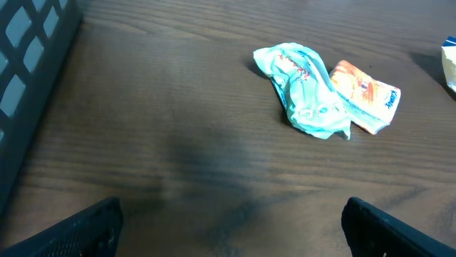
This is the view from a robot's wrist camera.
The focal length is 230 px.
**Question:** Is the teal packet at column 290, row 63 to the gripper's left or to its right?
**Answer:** right

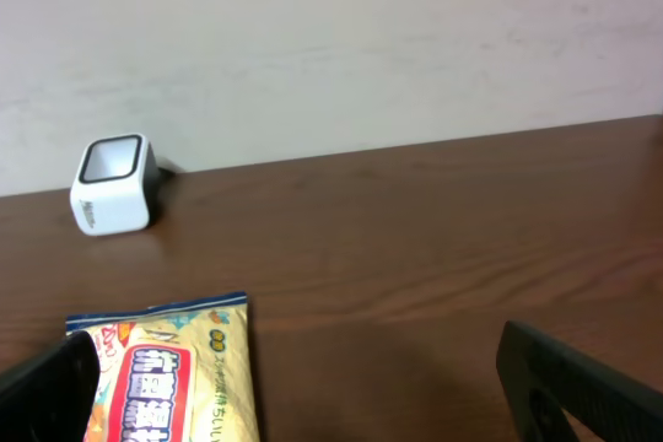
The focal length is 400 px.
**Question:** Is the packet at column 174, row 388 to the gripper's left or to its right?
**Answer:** left

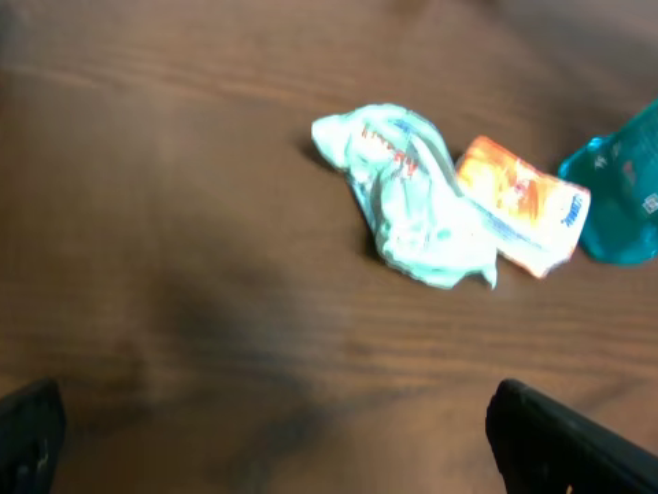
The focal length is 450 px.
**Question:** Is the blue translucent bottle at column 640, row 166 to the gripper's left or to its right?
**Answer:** right

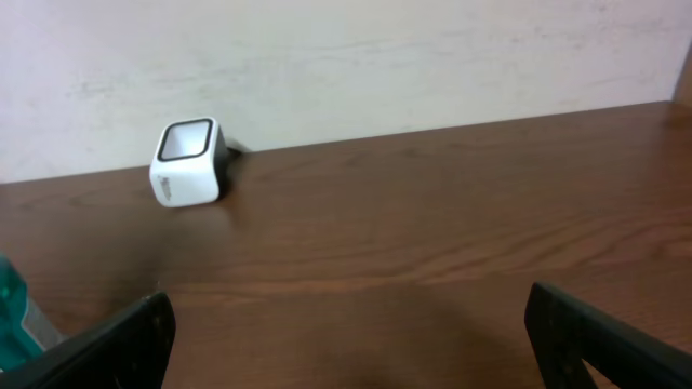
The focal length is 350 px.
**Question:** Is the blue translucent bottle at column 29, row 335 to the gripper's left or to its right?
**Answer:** left

